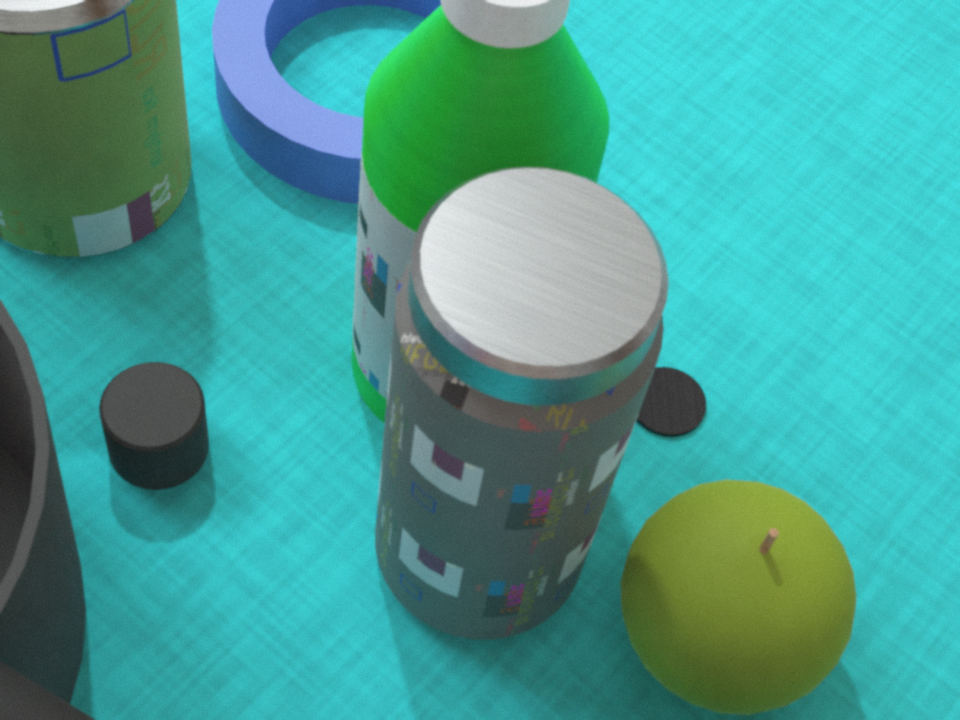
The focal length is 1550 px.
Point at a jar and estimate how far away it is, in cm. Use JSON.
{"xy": [512, 394], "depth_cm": 33.1}
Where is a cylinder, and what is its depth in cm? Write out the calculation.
Location: (155, 425)
Edge pixels: (142, 363), (169, 487)
Apparent size = sqrt((169 - 142)**2 + (487 - 363)**2) = 127 px
Real size ~ 3.7 cm
Distance from the camera = focal length * real size / apparent size = 1550 * 3.7 / 127 = 45.2 cm
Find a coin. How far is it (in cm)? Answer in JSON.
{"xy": [672, 403], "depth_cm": 49.1}
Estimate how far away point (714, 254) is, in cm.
52.8
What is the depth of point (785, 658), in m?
0.40
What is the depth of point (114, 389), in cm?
44.8
